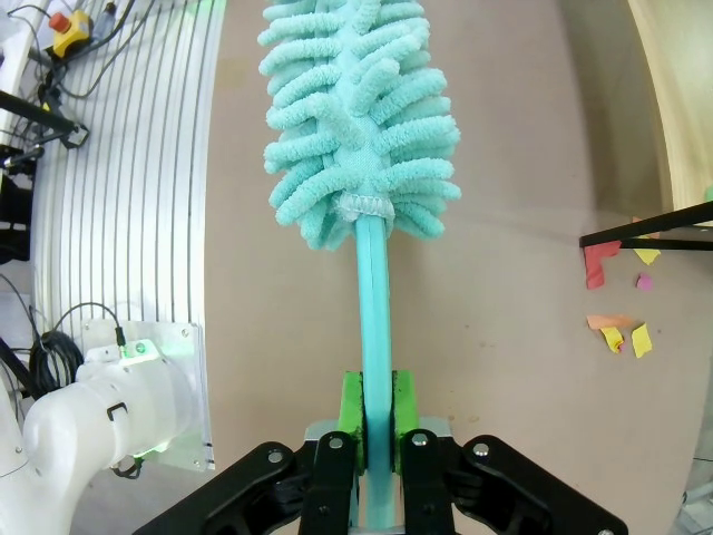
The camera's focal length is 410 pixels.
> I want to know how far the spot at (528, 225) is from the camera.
0.350 m.
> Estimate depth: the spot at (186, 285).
0.600 m.
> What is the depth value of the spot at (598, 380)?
0.329 m.
